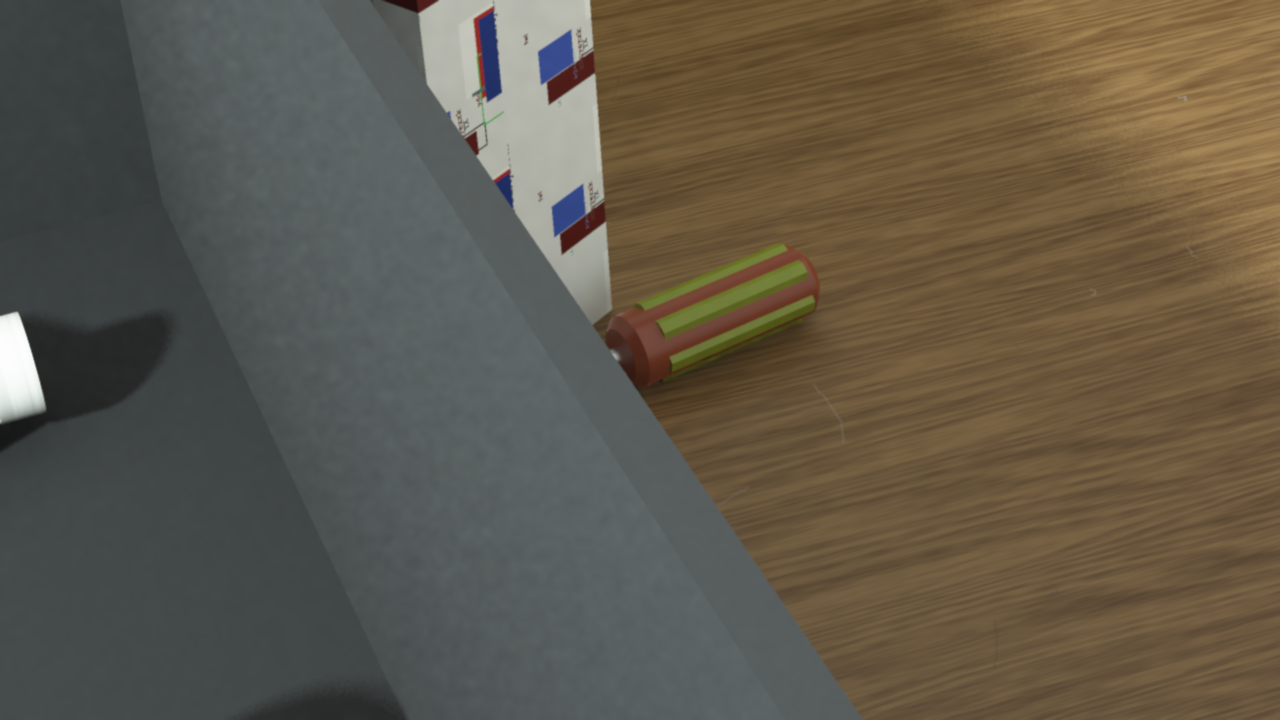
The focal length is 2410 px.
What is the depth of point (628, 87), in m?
0.855
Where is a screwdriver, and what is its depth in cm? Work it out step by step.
Position in the image: (713, 314)
Opposite edges: (697, 277), (730, 352)
Size in the image = sqrt((730 - 697)^2 + (352 - 277)^2) = 82 px
Actual size ≈ 2.4 cm
Depth = focal length * actual size / size in the image = 2410 * 2.4 / 82 = 70.5 cm
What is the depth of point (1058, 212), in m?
0.779
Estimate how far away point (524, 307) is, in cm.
37.7
